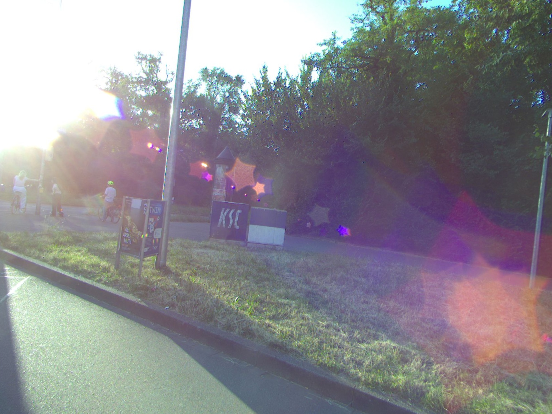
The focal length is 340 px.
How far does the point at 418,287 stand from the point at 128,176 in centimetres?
4425

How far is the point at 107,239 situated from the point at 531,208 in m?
14.4

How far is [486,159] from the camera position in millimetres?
13008

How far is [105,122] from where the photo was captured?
4016 cm

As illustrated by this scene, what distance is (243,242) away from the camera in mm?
10605

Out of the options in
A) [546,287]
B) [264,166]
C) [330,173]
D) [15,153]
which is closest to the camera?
[546,287]

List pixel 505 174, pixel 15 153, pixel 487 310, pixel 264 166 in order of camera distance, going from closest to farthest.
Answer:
pixel 487 310, pixel 505 174, pixel 264 166, pixel 15 153

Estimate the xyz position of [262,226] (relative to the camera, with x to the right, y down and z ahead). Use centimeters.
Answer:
(-42, 59, 1068)

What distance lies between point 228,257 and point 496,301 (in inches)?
219

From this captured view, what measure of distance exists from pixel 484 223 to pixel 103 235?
1358 centimetres

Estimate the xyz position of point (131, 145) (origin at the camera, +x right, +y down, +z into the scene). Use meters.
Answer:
(-17.84, -7.35, 42.99)

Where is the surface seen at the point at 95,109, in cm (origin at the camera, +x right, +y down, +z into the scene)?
(-2082, -1089, 4030)

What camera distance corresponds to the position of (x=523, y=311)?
570cm

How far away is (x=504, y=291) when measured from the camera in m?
7.42

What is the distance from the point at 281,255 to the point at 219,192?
1587 cm

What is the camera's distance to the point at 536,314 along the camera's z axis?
562 centimetres

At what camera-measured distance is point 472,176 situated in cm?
1321

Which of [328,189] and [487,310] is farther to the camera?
[328,189]

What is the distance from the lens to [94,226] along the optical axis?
12.9 metres

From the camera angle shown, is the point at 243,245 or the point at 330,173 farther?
the point at 330,173

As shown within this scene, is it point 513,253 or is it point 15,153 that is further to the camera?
point 15,153

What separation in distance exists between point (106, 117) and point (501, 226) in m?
41.2

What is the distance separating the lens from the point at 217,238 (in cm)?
1052
